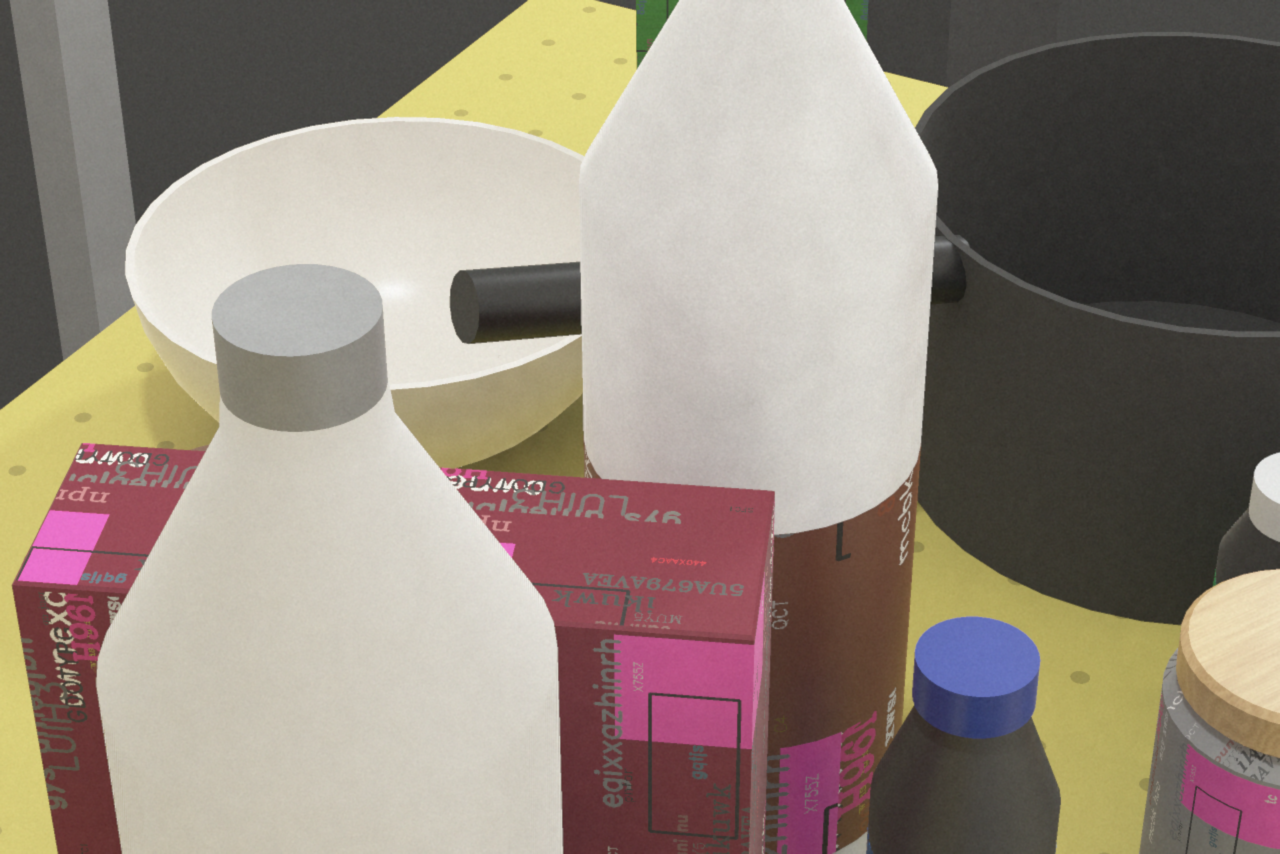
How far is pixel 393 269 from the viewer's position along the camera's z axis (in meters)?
1.047

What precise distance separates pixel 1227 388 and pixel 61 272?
4.958ft

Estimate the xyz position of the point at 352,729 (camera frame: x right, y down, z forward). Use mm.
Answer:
(-51, 54, 495)

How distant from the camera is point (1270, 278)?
1036 mm

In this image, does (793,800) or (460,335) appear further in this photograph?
(460,335)

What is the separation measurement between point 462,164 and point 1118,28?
2.172m

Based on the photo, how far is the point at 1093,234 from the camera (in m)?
1.037

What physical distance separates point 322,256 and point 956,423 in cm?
26.6

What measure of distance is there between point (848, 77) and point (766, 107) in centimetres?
2.2

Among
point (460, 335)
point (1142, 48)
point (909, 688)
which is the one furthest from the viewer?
point (1142, 48)

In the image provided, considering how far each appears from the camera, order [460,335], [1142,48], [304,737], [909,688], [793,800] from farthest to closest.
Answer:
[1142,48] → [909,688] → [460,335] → [793,800] → [304,737]

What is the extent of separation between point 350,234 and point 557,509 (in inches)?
16.99

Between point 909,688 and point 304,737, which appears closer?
point 304,737

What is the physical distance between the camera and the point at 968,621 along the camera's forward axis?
2.216 ft

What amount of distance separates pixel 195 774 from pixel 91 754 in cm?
14.8

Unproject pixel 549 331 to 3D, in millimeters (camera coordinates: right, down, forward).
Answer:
(-27, -28, 818)

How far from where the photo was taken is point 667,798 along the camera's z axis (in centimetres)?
62.6

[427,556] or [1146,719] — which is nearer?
[427,556]

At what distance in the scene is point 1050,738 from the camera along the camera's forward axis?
0.859 meters

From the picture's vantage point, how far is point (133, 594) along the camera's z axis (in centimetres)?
52.1

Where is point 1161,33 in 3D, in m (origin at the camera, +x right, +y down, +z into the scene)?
(0.187, -0.141, 0.996)

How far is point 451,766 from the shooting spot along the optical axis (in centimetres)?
50.3

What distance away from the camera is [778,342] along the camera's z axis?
25.83 inches
